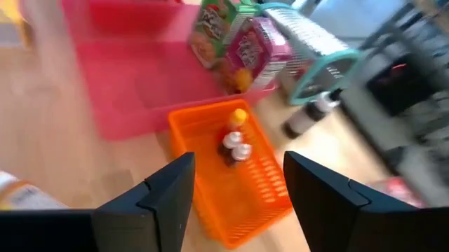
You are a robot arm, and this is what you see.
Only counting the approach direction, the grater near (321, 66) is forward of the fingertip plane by 27.3 cm.
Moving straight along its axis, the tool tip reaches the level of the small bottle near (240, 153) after 15.9 cm.
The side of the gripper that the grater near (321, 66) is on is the right.
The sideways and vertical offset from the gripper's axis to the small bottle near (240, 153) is 1.1 cm to the right and 7.9 cm down.
